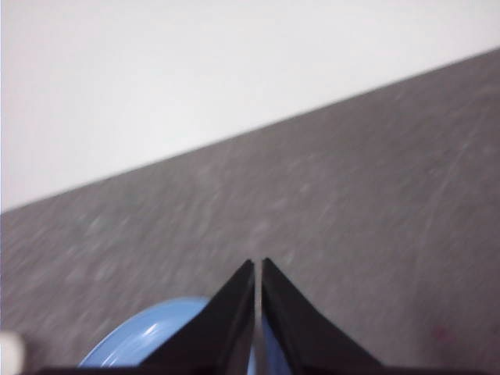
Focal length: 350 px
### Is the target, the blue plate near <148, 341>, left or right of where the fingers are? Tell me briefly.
The answer is left.

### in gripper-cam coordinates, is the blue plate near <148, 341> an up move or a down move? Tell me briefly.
Go down to aim at the blue plate near <148, 341>.

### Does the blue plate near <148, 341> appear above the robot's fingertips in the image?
No.

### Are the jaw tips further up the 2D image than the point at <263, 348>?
Yes.

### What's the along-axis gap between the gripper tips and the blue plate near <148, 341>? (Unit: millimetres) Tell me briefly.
Approximately 179mm.

